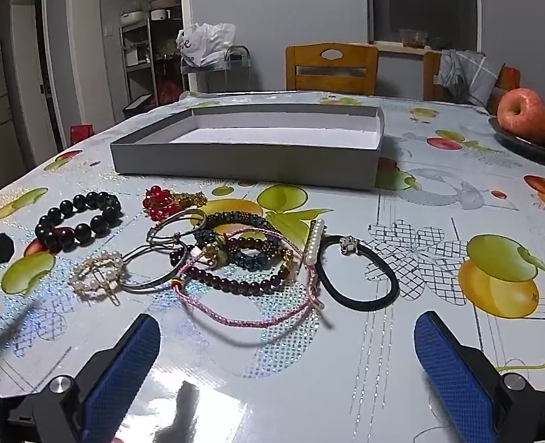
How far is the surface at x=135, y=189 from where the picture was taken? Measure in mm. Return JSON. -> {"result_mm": 303}
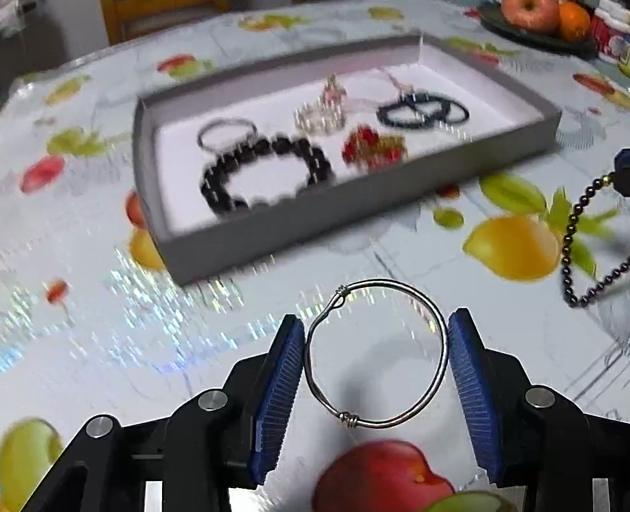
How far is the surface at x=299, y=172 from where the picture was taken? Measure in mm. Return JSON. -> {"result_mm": 263}
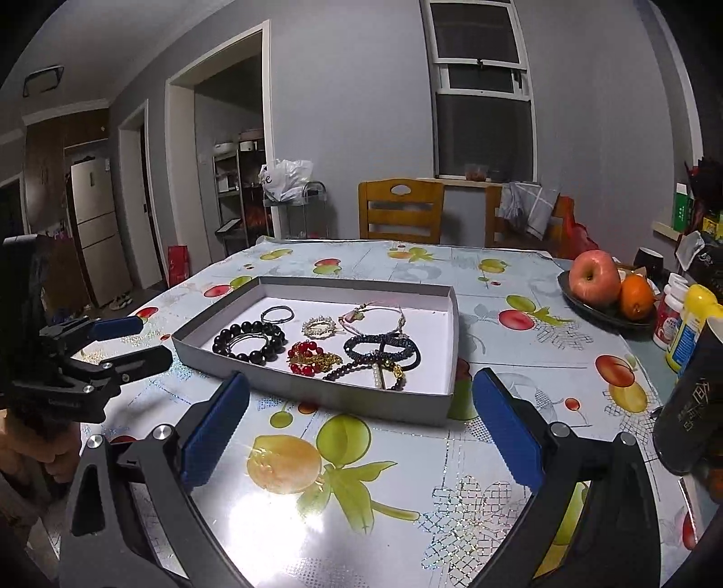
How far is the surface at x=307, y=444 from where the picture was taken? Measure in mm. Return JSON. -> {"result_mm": 188}
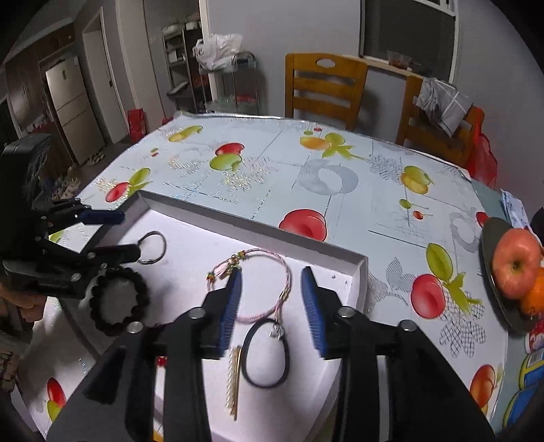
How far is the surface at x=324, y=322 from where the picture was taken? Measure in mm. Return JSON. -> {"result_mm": 73}
